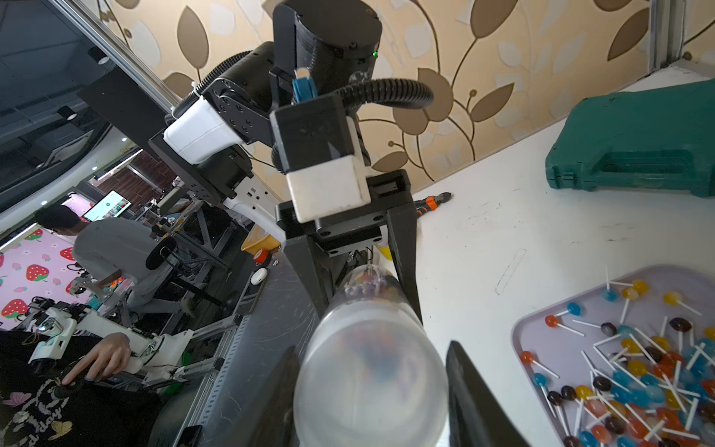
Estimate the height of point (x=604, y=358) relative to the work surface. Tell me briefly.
Relative to the work surface, the height of point (x=604, y=358) is 0.00 m.
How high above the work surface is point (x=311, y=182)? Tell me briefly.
Point (x=311, y=182) is 0.38 m above the work surface.
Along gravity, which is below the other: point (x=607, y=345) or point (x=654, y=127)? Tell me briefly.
The one that's lower is point (x=607, y=345).
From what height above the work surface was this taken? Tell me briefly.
The camera is 0.41 m above the work surface.
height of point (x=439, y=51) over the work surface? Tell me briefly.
Point (x=439, y=51) is 0.24 m above the work surface.
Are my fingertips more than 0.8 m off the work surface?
no
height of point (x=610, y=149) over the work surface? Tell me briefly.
Relative to the work surface, the height of point (x=610, y=149) is 0.05 m.
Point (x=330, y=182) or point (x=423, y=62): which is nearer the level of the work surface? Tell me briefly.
The one that's lower is point (x=423, y=62).
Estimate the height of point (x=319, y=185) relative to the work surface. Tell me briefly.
Measured up from the work surface, point (x=319, y=185) is at 0.37 m.
